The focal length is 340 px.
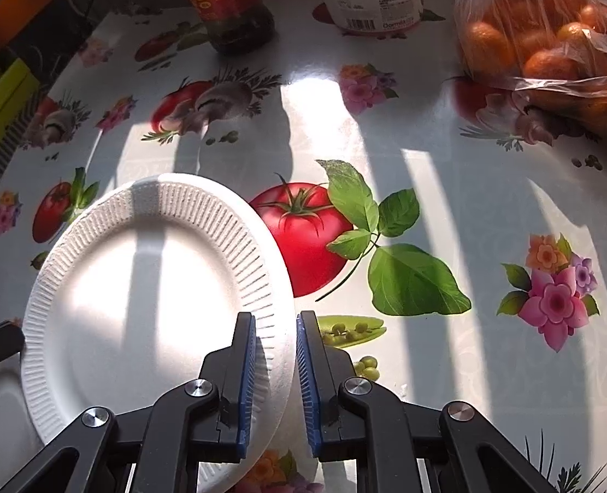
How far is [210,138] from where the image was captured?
22.9 centimetres

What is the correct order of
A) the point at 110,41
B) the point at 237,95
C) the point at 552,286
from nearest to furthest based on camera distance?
the point at 552,286
the point at 237,95
the point at 110,41

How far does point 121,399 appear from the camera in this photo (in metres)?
0.136

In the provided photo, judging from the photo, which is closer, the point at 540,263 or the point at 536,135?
the point at 540,263

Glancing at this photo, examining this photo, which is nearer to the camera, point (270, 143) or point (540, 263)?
point (540, 263)

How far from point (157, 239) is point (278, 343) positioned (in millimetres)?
91

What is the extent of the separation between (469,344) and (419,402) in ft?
0.110

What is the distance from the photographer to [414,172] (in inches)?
6.92

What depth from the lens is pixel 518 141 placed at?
16.6cm

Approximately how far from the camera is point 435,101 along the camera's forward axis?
194 millimetres

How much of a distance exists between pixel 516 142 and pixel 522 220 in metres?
0.053

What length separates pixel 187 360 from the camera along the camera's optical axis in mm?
139

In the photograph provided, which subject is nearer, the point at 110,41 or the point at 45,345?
the point at 45,345

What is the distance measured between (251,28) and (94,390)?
0.302 metres

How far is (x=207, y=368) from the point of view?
0.089 metres

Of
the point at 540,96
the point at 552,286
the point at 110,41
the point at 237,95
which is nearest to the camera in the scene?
the point at 552,286

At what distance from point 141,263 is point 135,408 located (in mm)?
77

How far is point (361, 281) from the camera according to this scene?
0.159 m

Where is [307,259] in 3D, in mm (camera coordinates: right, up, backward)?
(2, -6, -171)

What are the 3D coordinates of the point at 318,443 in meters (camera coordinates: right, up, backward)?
(0.004, -0.045, -0.068)

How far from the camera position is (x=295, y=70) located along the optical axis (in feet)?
0.788

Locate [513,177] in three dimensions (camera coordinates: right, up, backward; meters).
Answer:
(0.118, 0.037, -0.159)

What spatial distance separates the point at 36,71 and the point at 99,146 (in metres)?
0.351
